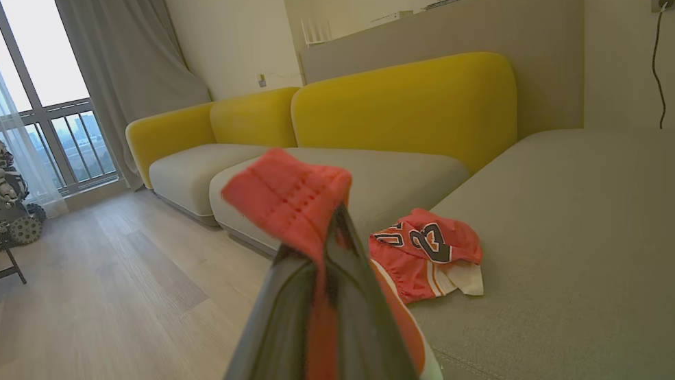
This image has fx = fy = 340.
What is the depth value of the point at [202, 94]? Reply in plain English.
From the look of it, the point at [202, 94] is 3.39 metres from the camera.
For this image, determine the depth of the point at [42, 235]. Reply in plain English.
The camera sees the point at [42, 235] at a depth of 2.49 metres.
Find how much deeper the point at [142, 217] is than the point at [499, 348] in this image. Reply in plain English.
Behind the point at [499, 348], at a greater camera distance, sits the point at [142, 217], by 1.97 metres.
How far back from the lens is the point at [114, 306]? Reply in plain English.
Measured from the camera, the point at [114, 306] is 1.38 metres away.
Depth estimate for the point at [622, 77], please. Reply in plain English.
The camera sees the point at [622, 77] at a depth of 1.17 metres.
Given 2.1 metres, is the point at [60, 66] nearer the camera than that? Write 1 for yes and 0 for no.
0
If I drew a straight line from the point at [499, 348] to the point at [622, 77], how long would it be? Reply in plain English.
The Euclidean distance from the point at [499, 348] to the point at [622, 77] measures 1.26 metres.
